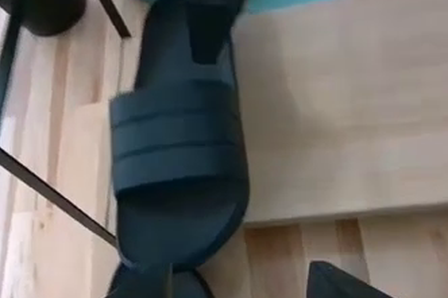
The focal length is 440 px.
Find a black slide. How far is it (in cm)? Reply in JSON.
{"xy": [180, 157], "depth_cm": 28.6}
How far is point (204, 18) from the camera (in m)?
0.242
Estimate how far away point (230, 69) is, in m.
0.308
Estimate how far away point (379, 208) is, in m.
0.297
